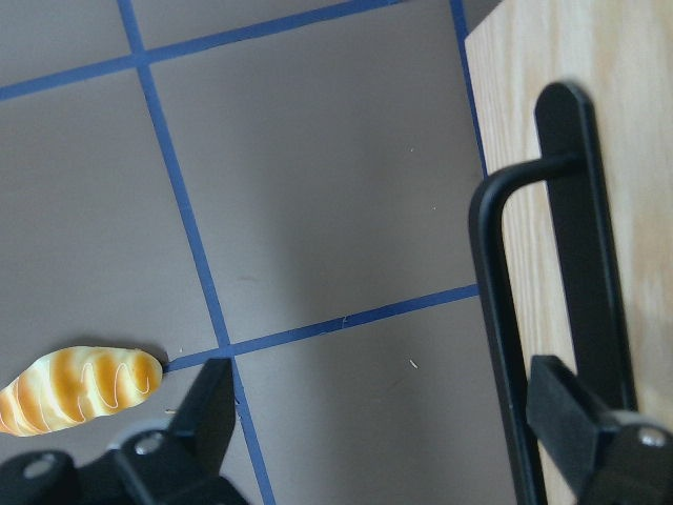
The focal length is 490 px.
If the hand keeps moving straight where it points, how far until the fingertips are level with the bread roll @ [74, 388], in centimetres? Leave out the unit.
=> 17.7
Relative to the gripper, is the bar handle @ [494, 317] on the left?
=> No.
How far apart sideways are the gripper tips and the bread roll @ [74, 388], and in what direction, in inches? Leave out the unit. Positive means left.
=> 8.4
